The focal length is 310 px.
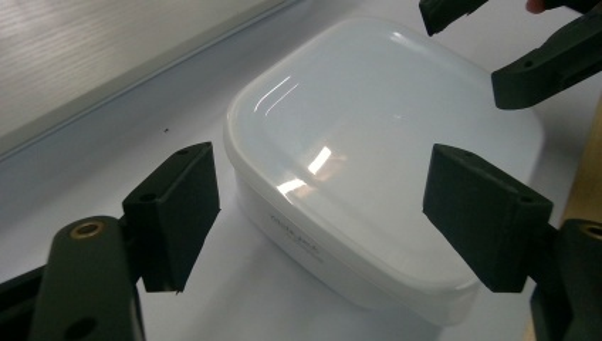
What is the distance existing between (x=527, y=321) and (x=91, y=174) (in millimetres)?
245

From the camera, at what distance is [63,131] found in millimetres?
177

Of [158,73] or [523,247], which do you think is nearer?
[523,247]

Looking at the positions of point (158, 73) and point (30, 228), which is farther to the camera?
point (158, 73)

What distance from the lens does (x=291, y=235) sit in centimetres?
15.5

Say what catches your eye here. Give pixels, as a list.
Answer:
- container [369, 178]

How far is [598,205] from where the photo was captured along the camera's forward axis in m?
0.21

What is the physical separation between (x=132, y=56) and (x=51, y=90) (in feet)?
0.16

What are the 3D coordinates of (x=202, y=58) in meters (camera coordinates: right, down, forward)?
(-0.072, -0.082, 0.225)

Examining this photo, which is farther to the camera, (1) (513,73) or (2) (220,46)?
(2) (220,46)

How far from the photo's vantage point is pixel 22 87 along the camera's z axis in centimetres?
17.3

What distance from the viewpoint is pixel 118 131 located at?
0.601 ft

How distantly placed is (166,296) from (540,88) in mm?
183

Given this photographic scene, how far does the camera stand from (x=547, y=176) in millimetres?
215

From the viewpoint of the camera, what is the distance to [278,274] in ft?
0.50

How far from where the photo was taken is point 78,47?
19.5cm

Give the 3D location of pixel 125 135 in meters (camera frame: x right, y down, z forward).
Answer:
(-0.104, -0.021, 0.182)

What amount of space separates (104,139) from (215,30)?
0.11m
